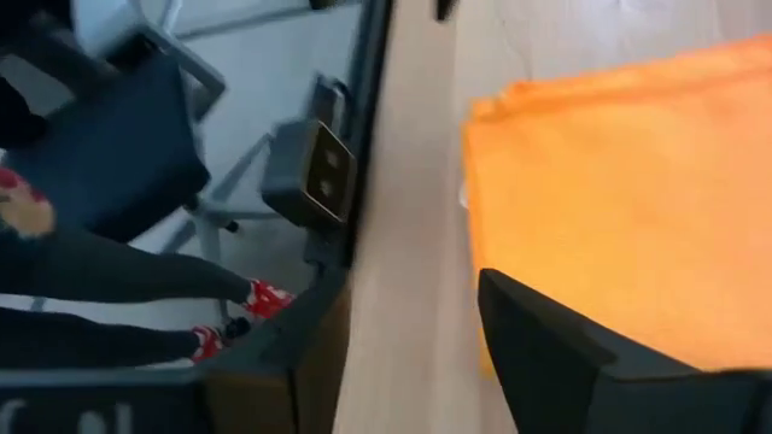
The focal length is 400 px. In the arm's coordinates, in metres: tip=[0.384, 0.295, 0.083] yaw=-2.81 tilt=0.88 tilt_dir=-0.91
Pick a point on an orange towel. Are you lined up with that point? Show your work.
Orange towel: pixel (618, 157)
Where the gripper would land if lowered straight down: (475, 337)
Error right in the picture ≈ 0.077 m
Error up in the picture ≈ 0.075 m
Picture right, in the arm's axes = (cos(yaw), sin(yaw)) = (cos(-2.81), sin(-2.81)) = (-0.946, -0.326)
Picture up, in the arm's axes = (-sin(yaw), cos(yaw)) = (0.326, -0.946)
Move = error right × picture right + error up × picture up = 0.077 × (-0.946, -0.326) + 0.075 × (0.326, -0.946) = (-0.048, -0.096) m
Target = tip + move = (0.384, 0.295) + (-0.048, -0.096) = (0.336, 0.199) m
Distance to move = √((-0.048)² + (-0.096)²) = 0.107 m
Lined up (within 0.02 m)? 0.107 ≥ 0.02, so no
